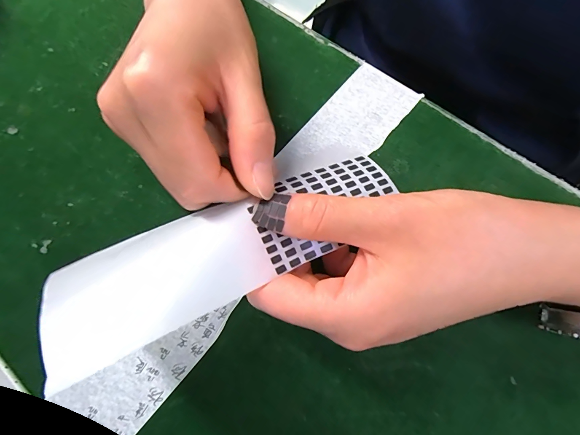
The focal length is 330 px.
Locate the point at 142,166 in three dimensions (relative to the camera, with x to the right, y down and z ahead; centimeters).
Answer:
(-10.0, -3.5, 22.7)

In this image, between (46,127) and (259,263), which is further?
(46,127)

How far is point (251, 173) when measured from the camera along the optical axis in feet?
0.46

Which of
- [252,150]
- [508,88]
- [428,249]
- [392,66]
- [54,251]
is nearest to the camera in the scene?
[428,249]

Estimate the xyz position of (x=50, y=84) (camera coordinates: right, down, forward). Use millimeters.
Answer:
(-182, -101, 254)

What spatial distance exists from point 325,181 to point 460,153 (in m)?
0.11

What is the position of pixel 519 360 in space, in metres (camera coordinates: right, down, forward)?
(0.121, 0.076, 0.177)

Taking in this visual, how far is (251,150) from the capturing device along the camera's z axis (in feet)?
0.46

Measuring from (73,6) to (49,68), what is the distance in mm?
64

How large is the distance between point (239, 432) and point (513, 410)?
0.14 meters

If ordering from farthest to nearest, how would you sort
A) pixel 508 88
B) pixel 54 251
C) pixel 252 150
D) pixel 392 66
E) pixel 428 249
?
pixel 392 66 → pixel 508 88 → pixel 54 251 → pixel 252 150 → pixel 428 249

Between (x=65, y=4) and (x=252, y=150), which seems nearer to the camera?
(x=252, y=150)

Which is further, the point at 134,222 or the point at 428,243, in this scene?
the point at 134,222

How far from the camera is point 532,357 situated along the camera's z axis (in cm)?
17.6

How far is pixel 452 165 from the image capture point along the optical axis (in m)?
0.22

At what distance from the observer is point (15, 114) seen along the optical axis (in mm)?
246

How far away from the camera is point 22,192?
0.736 feet

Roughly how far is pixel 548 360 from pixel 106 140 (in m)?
0.30

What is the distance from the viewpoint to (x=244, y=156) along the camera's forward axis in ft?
0.46

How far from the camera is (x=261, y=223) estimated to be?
146mm

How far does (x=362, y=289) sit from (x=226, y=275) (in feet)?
0.18

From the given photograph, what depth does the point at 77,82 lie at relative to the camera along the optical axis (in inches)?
9.92

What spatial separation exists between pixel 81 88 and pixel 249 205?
0.19 meters
